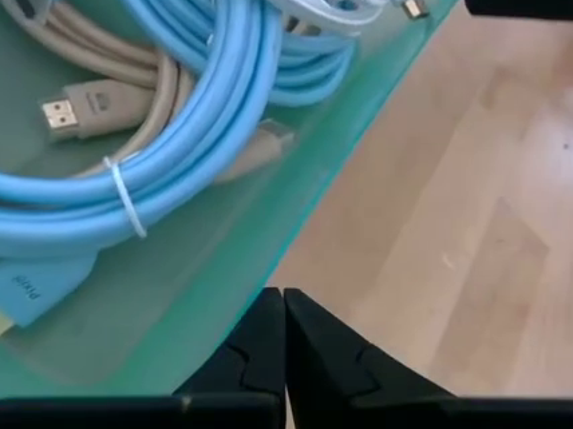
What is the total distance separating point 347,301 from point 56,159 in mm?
135

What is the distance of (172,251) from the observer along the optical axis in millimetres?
164

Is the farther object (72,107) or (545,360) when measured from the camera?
(545,360)

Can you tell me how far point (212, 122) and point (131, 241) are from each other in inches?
2.51

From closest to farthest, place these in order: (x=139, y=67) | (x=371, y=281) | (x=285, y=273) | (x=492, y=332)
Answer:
(x=139, y=67) < (x=285, y=273) < (x=371, y=281) < (x=492, y=332)

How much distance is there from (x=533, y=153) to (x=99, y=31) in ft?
0.94

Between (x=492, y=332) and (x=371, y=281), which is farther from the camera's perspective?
(x=492, y=332)

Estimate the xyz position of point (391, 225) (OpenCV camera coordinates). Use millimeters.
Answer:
(53, 6, 228)

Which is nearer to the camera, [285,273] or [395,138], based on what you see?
[285,273]

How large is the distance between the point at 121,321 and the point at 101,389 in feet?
0.08

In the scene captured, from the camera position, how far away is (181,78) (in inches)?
5.50

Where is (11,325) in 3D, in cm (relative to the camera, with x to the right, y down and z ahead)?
(-8.1, 3.3, 11.7)

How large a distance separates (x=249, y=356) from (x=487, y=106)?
0.29 metres

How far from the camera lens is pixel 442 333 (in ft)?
0.73

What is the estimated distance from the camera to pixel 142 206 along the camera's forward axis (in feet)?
0.37

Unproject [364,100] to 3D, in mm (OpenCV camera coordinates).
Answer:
(42, -62, 244)

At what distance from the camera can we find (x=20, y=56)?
0.15 m

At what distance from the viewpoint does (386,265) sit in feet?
0.72

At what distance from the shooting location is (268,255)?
186 millimetres

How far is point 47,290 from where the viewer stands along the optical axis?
120 mm

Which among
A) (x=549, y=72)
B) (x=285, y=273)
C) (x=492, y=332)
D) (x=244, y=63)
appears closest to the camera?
(x=244, y=63)

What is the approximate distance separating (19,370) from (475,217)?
0.24 metres

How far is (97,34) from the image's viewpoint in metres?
0.14
